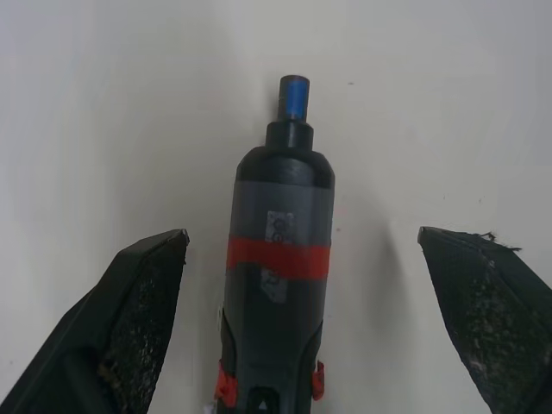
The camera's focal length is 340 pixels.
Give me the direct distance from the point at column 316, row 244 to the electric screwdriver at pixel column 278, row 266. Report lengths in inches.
About 0.5 inches.
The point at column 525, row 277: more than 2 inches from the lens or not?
Yes.
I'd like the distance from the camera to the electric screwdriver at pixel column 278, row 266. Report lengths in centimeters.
About 9.1 centimeters.
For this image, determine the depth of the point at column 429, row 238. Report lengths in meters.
About 0.095 meters.
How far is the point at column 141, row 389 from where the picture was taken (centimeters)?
About 6.7 centimeters.
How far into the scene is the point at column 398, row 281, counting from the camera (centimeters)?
About 11.7 centimeters.
